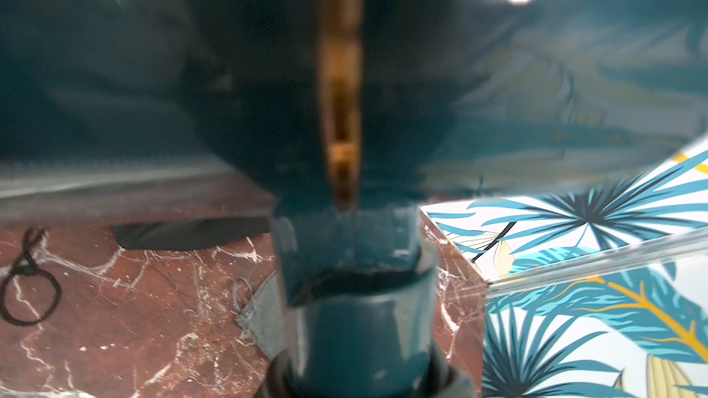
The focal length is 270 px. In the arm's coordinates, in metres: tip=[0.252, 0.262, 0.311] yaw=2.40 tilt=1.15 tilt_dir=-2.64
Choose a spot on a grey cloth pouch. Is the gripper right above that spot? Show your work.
Grey cloth pouch: pixel (259, 319)
Going straight down, the gripper lands at: (188, 385)
Offset right in the picture ≈ 0.060 m
Offset up in the picture ≈ 0.070 m
Picture right, in the arm's axes = (cos(yaw), sin(yaw)) = (cos(2.40), sin(2.40)) = (-0.737, 0.675)
Picture up, in the arm's axes = (-sin(yaw), cos(yaw)) = (-0.675, -0.737)
Move = offset right * picture right + offset up * picture up = 0.060 * (-0.737, 0.675) + 0.070 * (-0.675, -0.737) = (-0.091, -0.011) m
Goal = tip + move = (0.252, 0.262) + (-0.091, -0.011) = (0.161, 0.251) m
Length of the move = sqrt((-0.091)^2 + (-0.011)^2) = 0.092 m
Lined up (within 0.02 m)? 0.092 >= 0.02, so no
